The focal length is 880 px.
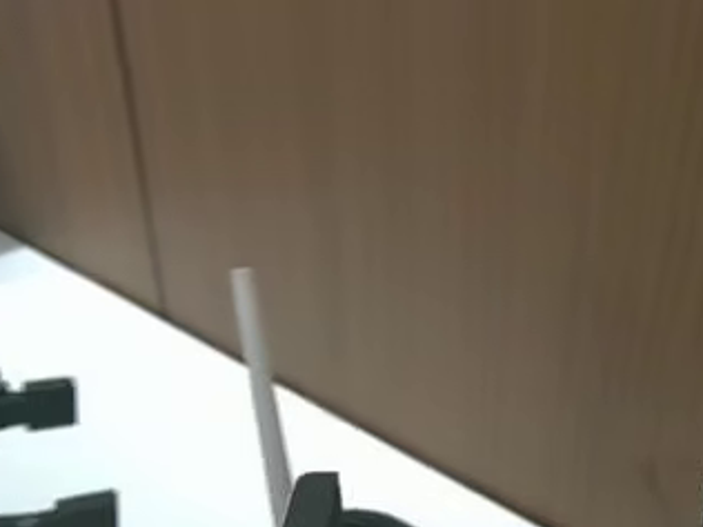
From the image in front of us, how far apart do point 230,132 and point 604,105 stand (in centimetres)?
28.3

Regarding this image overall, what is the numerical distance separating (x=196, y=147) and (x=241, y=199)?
0.158 feet

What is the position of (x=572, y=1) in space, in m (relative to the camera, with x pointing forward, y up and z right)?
(0.361, 0.109, 0.092)

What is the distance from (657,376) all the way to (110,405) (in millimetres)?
370

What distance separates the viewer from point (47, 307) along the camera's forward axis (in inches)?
28.81

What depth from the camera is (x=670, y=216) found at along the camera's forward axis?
369 millimetres

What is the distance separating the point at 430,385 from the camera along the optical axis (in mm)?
542

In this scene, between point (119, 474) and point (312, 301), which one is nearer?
point (119, 474)

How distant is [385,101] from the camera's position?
1.535 ft

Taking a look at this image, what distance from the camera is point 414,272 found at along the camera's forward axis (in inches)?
20.11

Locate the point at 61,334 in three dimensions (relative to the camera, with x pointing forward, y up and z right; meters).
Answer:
(0.692, -0.055, -0.217)

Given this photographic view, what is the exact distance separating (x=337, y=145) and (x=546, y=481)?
0.229m

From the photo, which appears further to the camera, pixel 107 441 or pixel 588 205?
pixel 107 441

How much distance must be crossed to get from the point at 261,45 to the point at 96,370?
0.880 feet

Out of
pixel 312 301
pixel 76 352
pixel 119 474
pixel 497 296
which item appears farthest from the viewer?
pixel 76 352

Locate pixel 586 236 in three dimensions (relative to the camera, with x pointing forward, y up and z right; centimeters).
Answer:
(40.7, 1.3, 11.1)

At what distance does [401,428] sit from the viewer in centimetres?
57.5

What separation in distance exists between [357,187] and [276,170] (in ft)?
0.235

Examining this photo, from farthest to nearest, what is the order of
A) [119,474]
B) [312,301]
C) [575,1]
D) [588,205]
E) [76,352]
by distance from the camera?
[76,352] > [312,301] > [119,474] > [588,205] > [575,1]

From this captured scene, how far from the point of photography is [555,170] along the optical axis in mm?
404

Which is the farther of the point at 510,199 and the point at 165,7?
the point at 165,7

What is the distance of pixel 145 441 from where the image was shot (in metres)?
0.571

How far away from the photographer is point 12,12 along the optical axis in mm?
702
